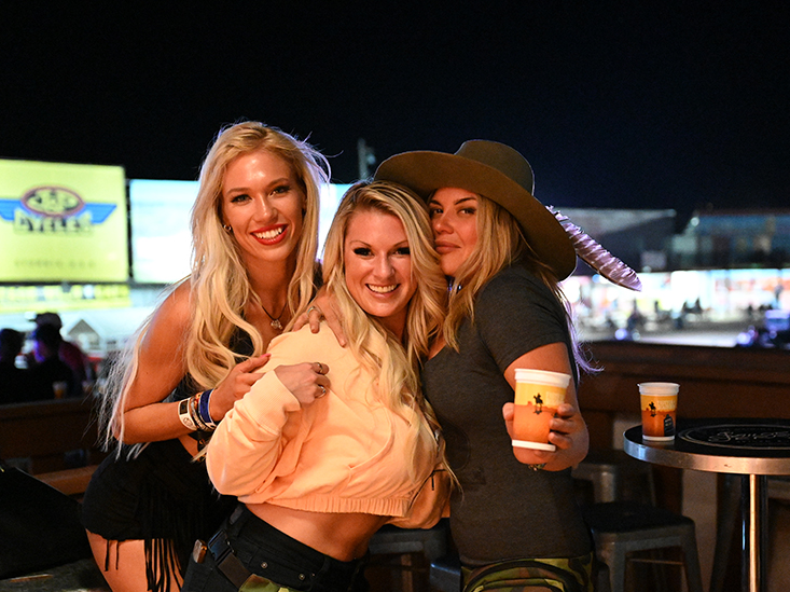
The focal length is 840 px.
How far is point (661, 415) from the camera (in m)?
1.92
